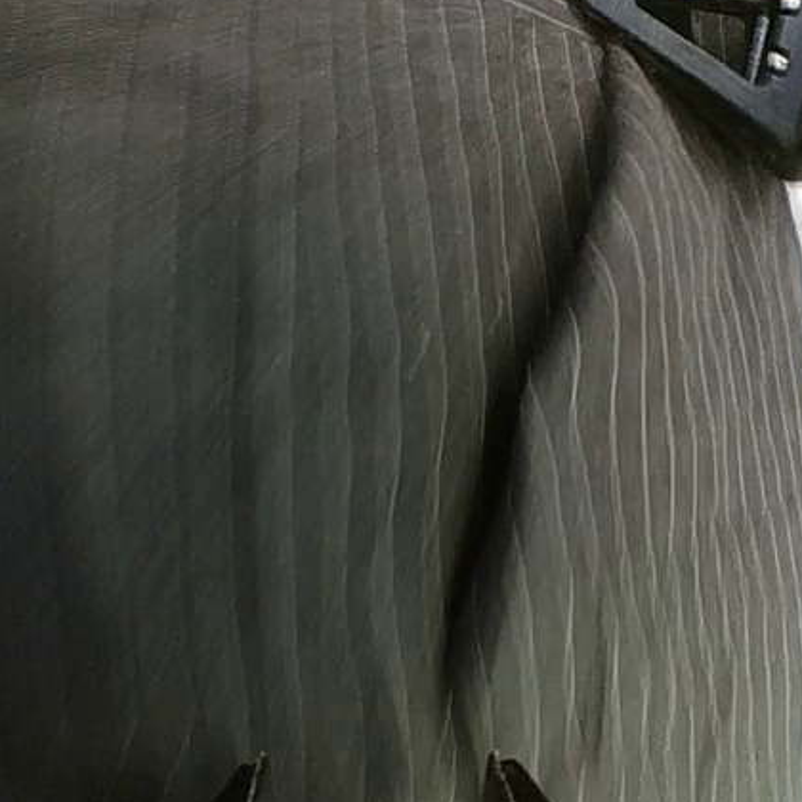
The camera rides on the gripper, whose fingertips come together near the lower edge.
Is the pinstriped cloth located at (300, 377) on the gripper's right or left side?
Left.
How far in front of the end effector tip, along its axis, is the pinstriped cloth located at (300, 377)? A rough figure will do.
Still 5 centimeters.
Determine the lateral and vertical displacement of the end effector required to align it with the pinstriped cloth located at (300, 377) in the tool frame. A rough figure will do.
Shift 1 centimeter to the left and 5 centimeters up.
